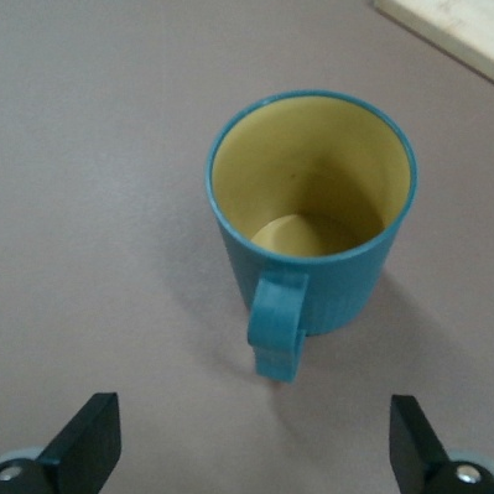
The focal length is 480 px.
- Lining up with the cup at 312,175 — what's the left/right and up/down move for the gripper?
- 1.0 in to the right and 3.5 in up
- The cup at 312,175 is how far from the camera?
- 9.7 in
